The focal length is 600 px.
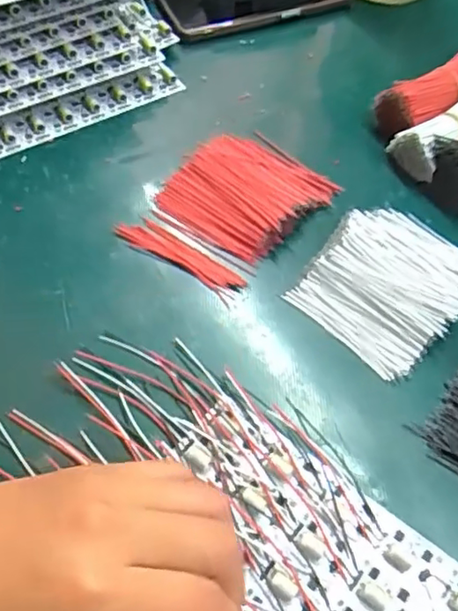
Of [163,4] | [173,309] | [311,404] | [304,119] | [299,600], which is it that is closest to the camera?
[299,600]

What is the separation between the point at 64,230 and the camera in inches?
15.93

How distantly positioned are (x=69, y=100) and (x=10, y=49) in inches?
1.99

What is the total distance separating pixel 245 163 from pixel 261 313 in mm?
112

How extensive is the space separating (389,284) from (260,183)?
11.3 centimetres

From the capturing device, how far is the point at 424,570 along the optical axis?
276 millimetres

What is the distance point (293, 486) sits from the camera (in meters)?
0.298

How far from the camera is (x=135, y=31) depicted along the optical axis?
1.621 feet

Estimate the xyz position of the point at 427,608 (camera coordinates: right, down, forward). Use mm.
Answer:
(91, 139, 266)

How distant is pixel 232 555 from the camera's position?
0.213 m

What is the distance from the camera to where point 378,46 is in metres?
0.544

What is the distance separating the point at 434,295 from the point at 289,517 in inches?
6.04

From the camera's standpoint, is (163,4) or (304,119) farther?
(163,4)

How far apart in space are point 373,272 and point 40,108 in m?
0.275

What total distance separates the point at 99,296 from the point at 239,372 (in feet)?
0.330

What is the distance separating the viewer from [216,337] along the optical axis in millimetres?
352

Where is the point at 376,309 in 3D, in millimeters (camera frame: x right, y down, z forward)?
(87, 2, 354)

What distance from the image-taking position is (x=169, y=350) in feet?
1.134

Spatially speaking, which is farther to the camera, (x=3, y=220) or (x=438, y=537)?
(x=3, y=220)

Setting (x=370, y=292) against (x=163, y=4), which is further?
(x=163, y=4)

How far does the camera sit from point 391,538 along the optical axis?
0.935 feet

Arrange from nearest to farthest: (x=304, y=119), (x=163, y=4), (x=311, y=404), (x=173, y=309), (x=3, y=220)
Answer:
1. (x=311, y=404)
2. (x=173, y=309)
3. (x=3, y=220)
4. (x=304, y=119)
5. (x=163, y=4)

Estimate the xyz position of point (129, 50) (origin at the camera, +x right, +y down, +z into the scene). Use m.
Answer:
(-0.076, -0.194, 0.476)
